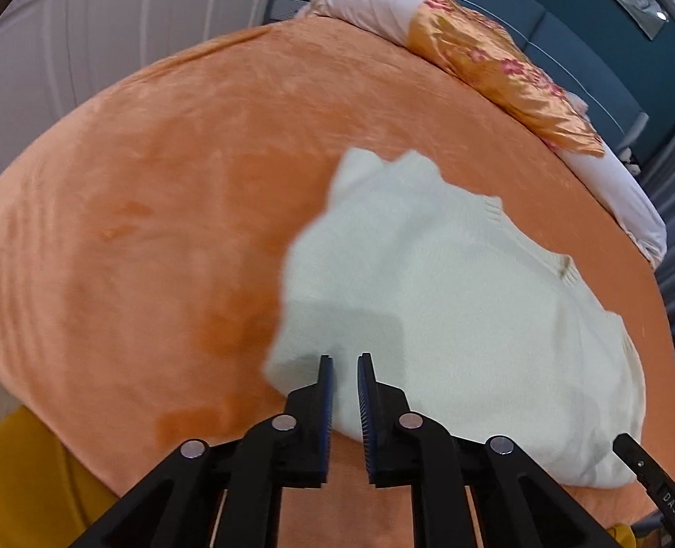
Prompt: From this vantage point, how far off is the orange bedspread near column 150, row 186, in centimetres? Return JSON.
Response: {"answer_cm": 19.0}

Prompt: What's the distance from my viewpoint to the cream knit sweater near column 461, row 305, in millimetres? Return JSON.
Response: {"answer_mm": 183}

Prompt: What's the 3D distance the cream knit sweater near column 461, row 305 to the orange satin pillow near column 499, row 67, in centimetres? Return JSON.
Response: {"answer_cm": 87.9}

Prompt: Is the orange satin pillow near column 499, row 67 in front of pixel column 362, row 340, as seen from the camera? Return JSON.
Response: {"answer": false}

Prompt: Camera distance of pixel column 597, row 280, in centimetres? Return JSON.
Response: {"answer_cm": 36.9}

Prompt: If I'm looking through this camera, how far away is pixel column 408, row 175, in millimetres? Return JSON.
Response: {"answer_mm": 244}

